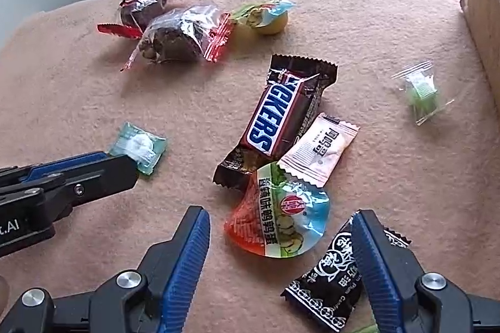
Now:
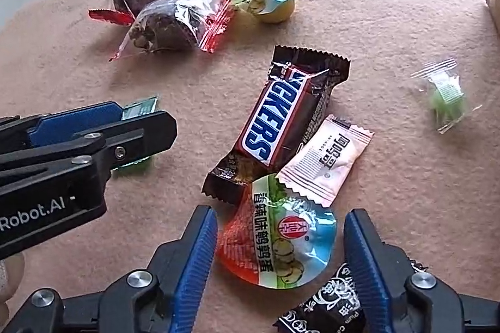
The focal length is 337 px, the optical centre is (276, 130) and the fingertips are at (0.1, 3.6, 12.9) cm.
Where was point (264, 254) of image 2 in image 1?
[269, 229]
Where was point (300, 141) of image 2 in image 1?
[296, 135]
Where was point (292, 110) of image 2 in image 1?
[289, 109]
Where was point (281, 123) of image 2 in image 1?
[279, 120]
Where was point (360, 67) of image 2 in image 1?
[347, 72]
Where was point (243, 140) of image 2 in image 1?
[247, 135]
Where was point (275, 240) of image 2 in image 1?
[278, 216]
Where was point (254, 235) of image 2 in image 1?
[260, 214]
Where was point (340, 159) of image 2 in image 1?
[331, 148]
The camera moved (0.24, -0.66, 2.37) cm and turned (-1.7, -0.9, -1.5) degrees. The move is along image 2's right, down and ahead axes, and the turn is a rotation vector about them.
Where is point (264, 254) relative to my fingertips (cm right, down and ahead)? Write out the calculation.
Same point in image 1: (269, 229)
Lens distortion: too large to triangulate
Depth by eye ≈ 11.1 cm
Right of the camera ≈ -0.4 cm
Down from the camera ≈ 4.3 cm
From the fingertips = (right, down, depth) - fingertips = (-0.4, 4.3, 11.1) - (0.1, 3.6, 12.9) = (-0.5, 0.7, -1.8) cm
Would the fingertips close on that exact spot? yes
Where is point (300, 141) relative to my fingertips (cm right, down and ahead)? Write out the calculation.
Same point in image 1: (296, 135)
Lens distortion: small
Without the rotation = (296, 135) rotated by (1.7, 0.9, 1.5) degrees = (301, 126)
Shift in y = 126 - 141 = -15 px
Pixels from centre = 126 - 130 = -4 px
Depth = (focal length × move down - pixels from centre × move ahead) / shift = (337 × (-0.66) - (-4) × 2.37) / (-15) = (-222.42 - (-9.48)) / (-15) = -212.94 / (-15) = 14.2 cm
Right of the camera = (x - centre x) × depth / focal length = (300 - 276) × 14.2 / 337 = 1.0 cm
Down from the camera = (y - centre y) × depth / focal length = (141 - 130) × 14.2 / 337 = 0.5 cm
From the fingertips = (right, down, depth) - fingertips = (1.0, 0.5, 14.2) - (0.1, 3.6, 12.9) = (0.9, -3.1, 1.3) cm
Would the fingertips close on that exact spot? no
